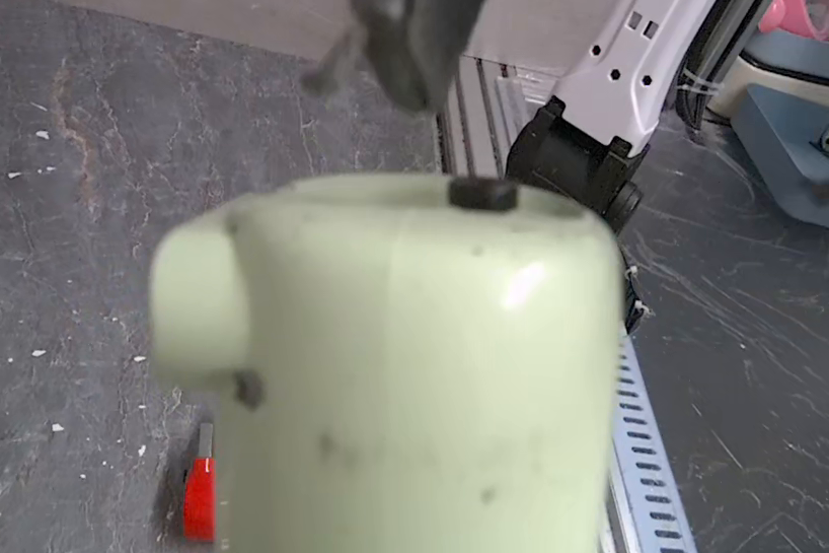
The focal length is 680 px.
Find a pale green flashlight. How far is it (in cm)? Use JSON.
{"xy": [403, 481], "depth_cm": 5.5}
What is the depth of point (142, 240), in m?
0.48
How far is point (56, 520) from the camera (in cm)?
34.9
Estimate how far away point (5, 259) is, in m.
0.45
